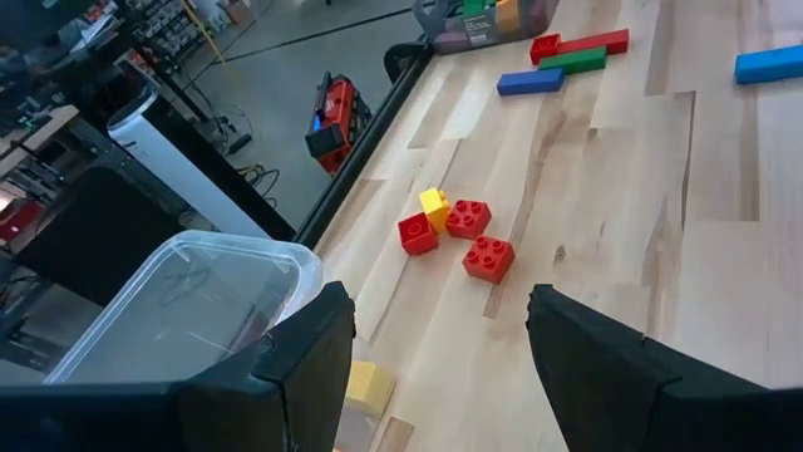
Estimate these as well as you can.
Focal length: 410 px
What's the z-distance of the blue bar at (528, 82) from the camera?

Roughly 0.479 m.

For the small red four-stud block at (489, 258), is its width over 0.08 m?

No.

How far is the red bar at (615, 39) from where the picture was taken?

Roughly 0.457 m.

